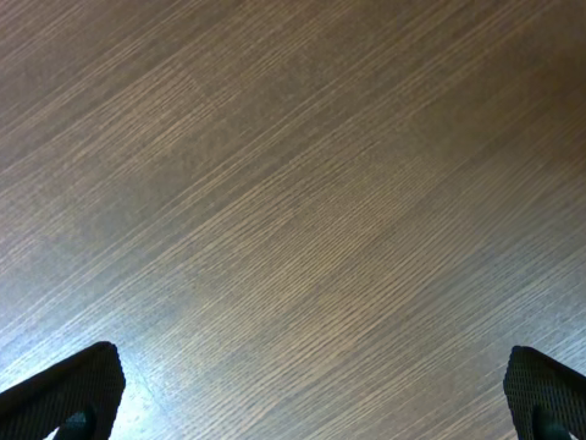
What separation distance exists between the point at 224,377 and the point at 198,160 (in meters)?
0.160

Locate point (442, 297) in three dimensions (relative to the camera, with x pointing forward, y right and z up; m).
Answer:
(0.277, 0.107, -0.055)

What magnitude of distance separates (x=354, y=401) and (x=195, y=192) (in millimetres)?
191

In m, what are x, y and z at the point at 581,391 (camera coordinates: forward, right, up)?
(0.067, 0.051, -0.030)

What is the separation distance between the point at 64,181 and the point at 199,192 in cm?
10.6

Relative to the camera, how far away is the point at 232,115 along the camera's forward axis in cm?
29.7

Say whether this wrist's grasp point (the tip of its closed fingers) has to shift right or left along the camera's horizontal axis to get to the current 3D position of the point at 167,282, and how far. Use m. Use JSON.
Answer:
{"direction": "left", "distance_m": 0.097}

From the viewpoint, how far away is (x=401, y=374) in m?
0.279

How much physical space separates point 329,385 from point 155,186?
19.4 cm

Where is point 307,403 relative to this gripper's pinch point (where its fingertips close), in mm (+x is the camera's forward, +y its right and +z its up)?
(191, 5, -98)

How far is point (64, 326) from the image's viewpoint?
1.005 feet

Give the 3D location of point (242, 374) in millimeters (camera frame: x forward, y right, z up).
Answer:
(291, -36, -113)

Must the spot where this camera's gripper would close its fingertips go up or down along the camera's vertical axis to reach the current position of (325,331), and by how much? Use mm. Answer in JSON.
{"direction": "down", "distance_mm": 46}

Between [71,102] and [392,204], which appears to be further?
[71,102]

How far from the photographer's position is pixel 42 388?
7.2 centimetres

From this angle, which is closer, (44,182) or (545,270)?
(545,270)

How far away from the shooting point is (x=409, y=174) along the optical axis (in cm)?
28.2

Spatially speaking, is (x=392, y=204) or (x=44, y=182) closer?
(x=392, y=204)

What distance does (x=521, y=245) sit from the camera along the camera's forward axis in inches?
10.72

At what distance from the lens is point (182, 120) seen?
0.988 ft

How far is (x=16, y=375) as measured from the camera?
12.18 inches

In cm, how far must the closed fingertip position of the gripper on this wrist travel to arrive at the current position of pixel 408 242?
20.3

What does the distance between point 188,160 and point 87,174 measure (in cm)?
7.9

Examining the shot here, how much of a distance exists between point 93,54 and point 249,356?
25.7 cm

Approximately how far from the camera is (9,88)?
316mm
